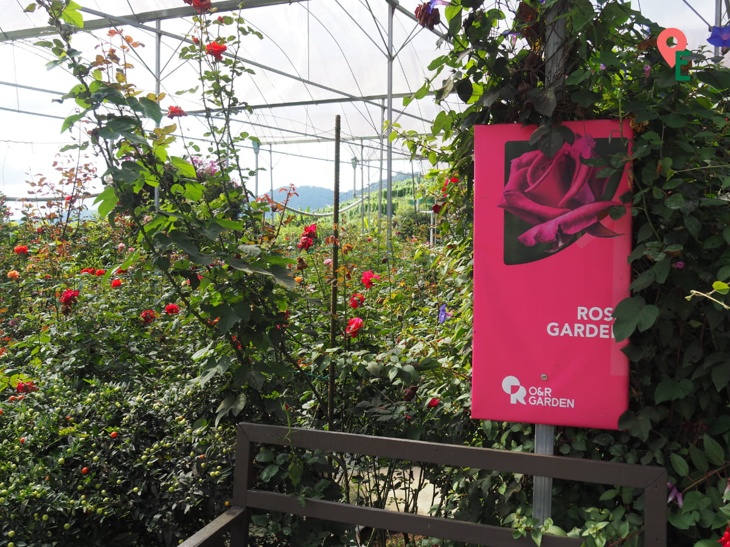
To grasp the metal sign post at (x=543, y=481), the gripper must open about 0.06 meters.
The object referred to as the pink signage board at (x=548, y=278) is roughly 1.00 meters long.
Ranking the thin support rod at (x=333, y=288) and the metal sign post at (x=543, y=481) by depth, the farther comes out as the thin support rod.
